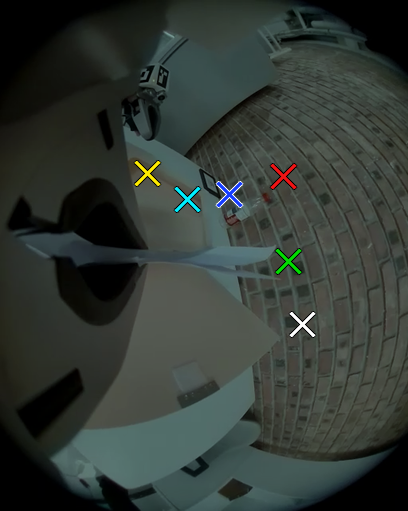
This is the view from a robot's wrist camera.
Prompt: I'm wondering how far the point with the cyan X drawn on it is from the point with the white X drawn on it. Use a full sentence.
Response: The point with the cyan X drawn on it lies at a distance from the point with the white X drawn on it of about 0.578 metres.

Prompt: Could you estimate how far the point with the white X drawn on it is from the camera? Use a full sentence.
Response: From the viewpoint of this photo, the point with the white X drawn on it is 0.306 metres away.

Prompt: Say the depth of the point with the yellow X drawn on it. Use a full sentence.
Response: The depth of the point with the yellow X drawn on it is 0.299 metres.

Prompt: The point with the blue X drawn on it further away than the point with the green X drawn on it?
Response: Yes.

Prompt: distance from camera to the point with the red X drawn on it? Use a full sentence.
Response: Relative to the camera, the point with the red X drawn on it sits at a depth of 0.377 metres.

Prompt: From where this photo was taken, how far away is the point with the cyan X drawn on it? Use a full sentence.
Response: The camera sees the point with the cyan X drawn on it at a depth of 0.380 metres.

